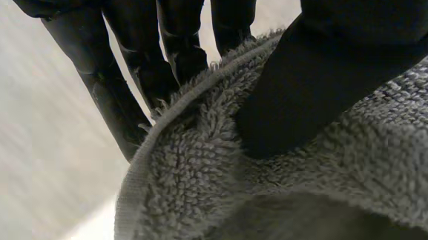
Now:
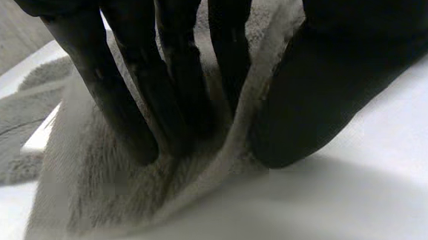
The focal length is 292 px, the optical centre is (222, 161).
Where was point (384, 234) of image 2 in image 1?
out of view
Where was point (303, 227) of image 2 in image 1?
out of view
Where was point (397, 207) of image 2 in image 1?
out of view
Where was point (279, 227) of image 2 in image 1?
out of view
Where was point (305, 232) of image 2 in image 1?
out of view
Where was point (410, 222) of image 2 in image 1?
out of view
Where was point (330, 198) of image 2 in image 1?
out of view
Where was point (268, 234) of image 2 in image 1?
out of view
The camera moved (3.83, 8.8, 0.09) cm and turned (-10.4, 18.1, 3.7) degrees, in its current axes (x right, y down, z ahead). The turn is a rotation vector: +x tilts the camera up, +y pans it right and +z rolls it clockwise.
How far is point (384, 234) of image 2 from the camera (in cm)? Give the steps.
In image 1: out of view, so can't triangulate
Depth by eye: about 12.0 cm
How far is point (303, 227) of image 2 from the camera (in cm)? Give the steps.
In image 1: out of view, so can't triangulate
Depth by eye: about 12.8 cm
